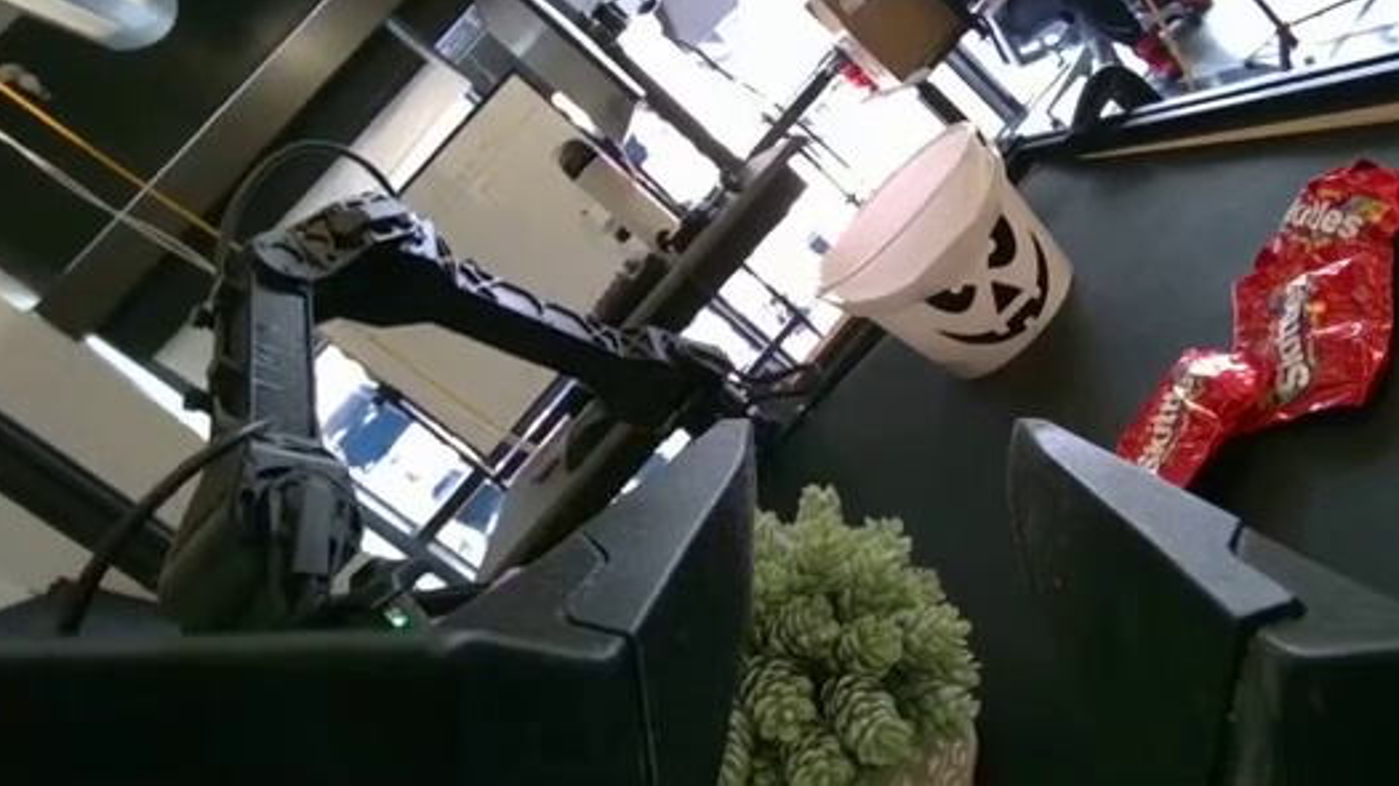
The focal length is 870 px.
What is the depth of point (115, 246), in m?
3.226
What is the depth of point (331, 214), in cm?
55.2
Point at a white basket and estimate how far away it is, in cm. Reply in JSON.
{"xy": [949, 251], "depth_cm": 51.5}
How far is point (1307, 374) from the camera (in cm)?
32.8
